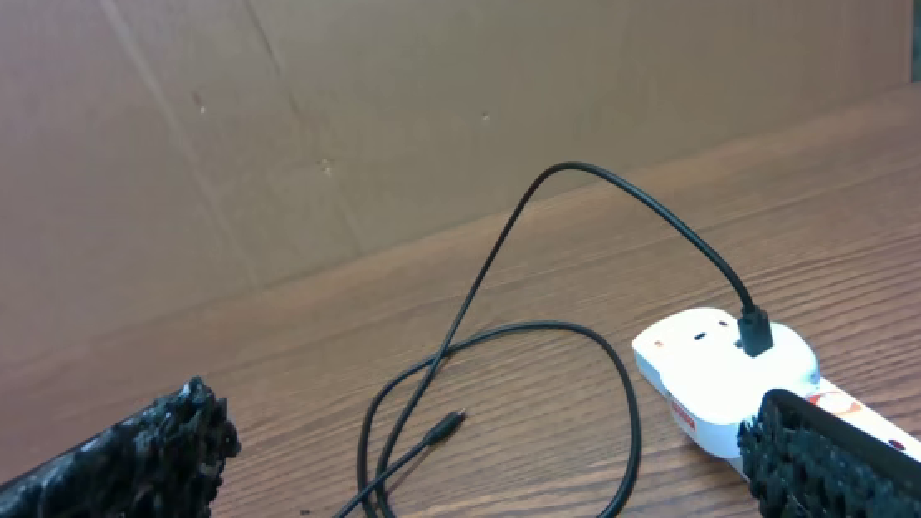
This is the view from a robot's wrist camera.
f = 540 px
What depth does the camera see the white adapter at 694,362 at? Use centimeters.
about 28cm
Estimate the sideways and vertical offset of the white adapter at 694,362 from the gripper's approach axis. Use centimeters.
right: 10cm, down: 11cm
